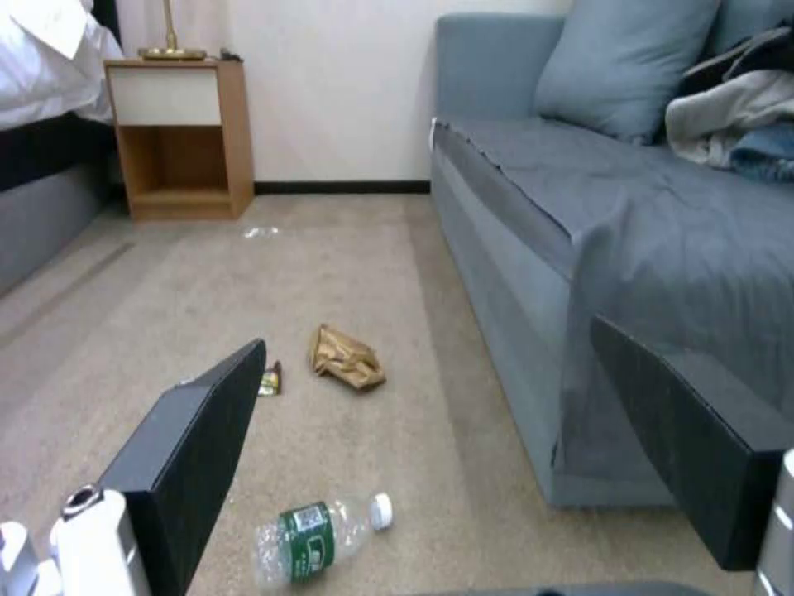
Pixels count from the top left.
### Say which is more distant from the camera: the green label at pixel x=318, y=533 or the tan paper wad at pixel x=344, y=359.
tan paper wad

### How much is the distance from the green label at pixel x=318, y=533 to the tan paper wad at pixel x=344, y=359, in cm? A rough figure will do. Digits only.
34

### What does the tan paper wad at pixel x=344, y=359 measure lengthwise, in cm? A rough figure will do. Digits only.
16

